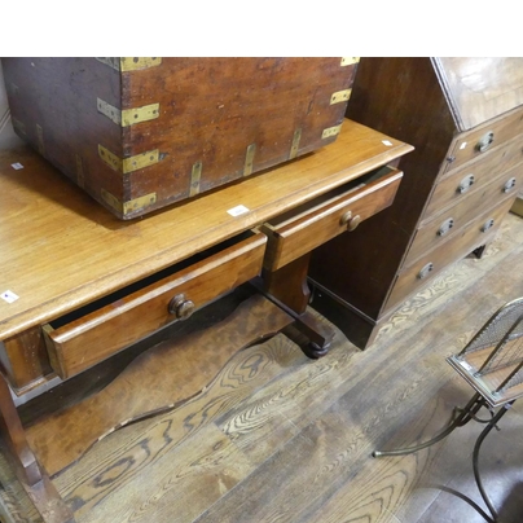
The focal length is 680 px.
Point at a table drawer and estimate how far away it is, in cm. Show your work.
Pixel: (152, 304)
Endpoints: (51, 356), (266, 242)
Apparent size = sqrt((266 - 51)^2 + (356 - 242)^2) = 243 px
Physical size: about 44.3 cm
Distance = focal length * physical size / apparent size = 680 * 44.3 / 243 = 124.0 cm
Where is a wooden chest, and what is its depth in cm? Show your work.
Pixel: (174, 119)
Endpoints: (16, 130), (344, 111)
Apparent size = sqrt((344 - 16)^2 + (130 - 111)^2) = 329 px
Physical size: about 60.7 cm
Distance = focal length * physical size / apparent size = 680 * 60.7 / 329 = 125.5 cm
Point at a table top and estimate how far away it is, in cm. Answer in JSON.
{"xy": [80, 241], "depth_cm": 121.7}
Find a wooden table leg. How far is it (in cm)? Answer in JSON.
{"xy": [25, 456], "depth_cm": 155.8}
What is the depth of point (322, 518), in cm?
171.8
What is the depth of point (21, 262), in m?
1.16
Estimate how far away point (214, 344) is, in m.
1.94
